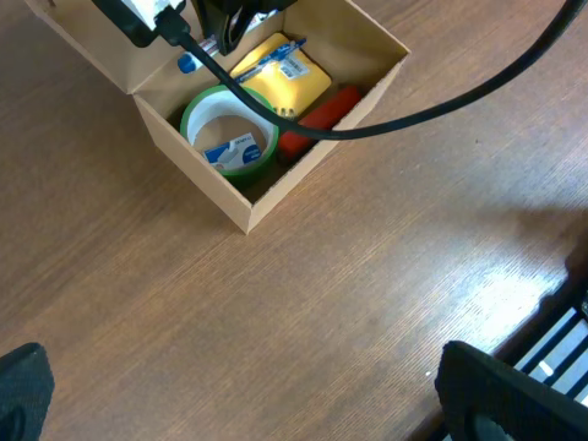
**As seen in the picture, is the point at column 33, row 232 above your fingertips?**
yes

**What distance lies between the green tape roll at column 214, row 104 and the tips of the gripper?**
approx. 32.7 centimeters

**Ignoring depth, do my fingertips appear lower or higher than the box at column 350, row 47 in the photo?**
lower

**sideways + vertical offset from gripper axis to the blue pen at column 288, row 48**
3.9 centimeters right and 5.2 centimeters up

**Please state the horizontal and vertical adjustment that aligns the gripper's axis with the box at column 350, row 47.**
9.5 centimeters right and 5.5 centimeters up

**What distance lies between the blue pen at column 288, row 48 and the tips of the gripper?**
approx. 37.6 centimeters

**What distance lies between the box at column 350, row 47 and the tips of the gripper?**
approx. 35.1 centimeters

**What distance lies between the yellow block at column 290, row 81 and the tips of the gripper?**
approx. 36.1 centimeters

